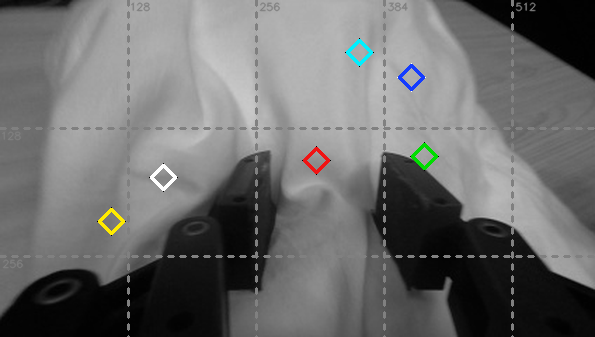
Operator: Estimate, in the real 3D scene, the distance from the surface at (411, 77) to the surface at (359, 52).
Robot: about 0.040 m
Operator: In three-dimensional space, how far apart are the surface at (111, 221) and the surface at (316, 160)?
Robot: about 0.085 m
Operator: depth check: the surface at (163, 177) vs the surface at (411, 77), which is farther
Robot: the surface at (411, 77)
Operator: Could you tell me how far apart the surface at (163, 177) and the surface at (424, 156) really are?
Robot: about 0.133 m
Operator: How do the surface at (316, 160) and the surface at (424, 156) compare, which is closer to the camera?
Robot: the surface at (316, 160)
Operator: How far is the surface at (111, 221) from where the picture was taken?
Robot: about 0.114 m
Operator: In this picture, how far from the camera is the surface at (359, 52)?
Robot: about 0.172 m
